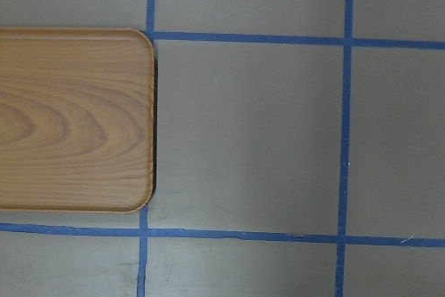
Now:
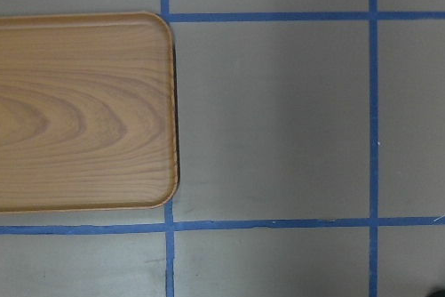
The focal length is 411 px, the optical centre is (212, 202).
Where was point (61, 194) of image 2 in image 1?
[43, 195]
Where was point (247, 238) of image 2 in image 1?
[217, 248]
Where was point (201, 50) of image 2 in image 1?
[183, 66]
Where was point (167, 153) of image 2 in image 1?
[145, 162]
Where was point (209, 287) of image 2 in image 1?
[178, 293]
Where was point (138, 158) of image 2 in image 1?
[117, 165]
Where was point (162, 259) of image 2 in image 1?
[135, 263]
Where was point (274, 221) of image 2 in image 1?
[244, 233]
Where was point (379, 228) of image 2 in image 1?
[347, 245]
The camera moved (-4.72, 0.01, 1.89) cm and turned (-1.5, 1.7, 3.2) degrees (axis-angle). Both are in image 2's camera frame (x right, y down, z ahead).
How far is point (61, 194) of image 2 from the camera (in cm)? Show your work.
Same point in image 1: (43, 195)
Lens distortion: small
With the camera's turn undone = (43, 195) rotated by (1.5, -1.7, -3.2) degrees = (28, 194)
Shift in x = 28 - 61 = -33 px
Pixels from centre = 28 - 212 = -184 px
Depth = (focal length * move right - pixels from centre * move ahead) / shift = (411 * (-4.72) - (-184) * 1.89) / (-33) = (-1939.92 - (-347.76)) / (-33) = -1592.16 / (-33) = 48.2 cm
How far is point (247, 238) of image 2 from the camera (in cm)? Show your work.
Same point in image 1: (217, 248)
Lens distortion: small
With the camera's turn undone = (217, 248) rotated by (1.5, -1.7, -3.2) degrees = (207, 237)
Shift in x = 207 - 247 = -40 px
Pixels from centre = 207 - 212 = -5 px
Depth = (focal length * move right - pixels from centre * move ahead) / shift = (411 * (-4.72) - (-5) * 1.89) / (-40) = (-1939.92 - (-9.45)) / (-40) = -1930.47 / (-40) = 48.3 cm
